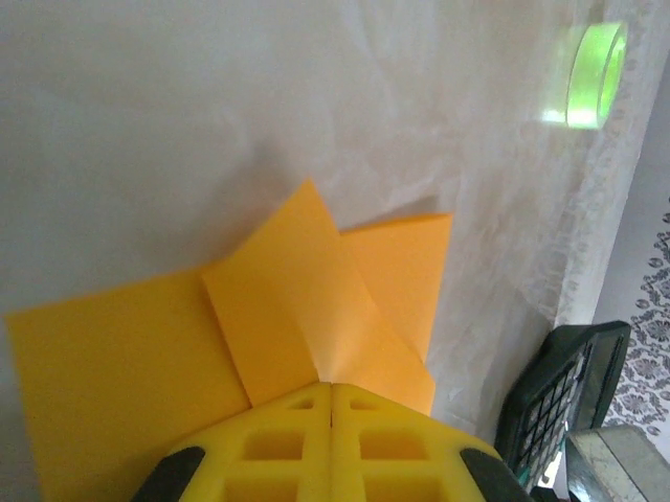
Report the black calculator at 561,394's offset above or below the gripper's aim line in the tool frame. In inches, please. 5.3 down
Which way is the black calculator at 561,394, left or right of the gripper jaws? right
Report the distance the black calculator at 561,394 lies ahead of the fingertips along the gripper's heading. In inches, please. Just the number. 5.4
